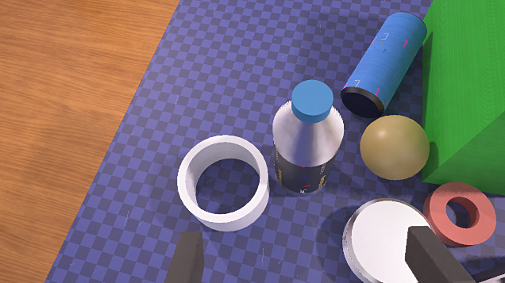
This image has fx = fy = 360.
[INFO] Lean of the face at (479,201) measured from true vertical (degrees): 89°
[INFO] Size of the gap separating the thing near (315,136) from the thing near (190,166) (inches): 0.4 inches
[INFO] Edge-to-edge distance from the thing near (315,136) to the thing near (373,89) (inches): 2.5 inches
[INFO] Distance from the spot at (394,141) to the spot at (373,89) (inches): 2.7 inches
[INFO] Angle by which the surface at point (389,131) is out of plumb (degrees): 67°
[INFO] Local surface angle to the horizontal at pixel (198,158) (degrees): 90°
